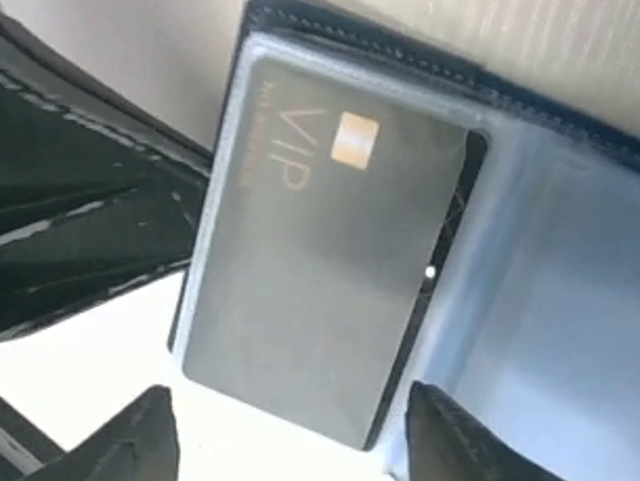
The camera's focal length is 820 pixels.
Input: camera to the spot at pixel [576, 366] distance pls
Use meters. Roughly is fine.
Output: 0.17 m
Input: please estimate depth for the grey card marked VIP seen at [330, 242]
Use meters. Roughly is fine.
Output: 0.19 m
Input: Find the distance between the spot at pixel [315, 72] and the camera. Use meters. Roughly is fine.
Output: 0.18 m
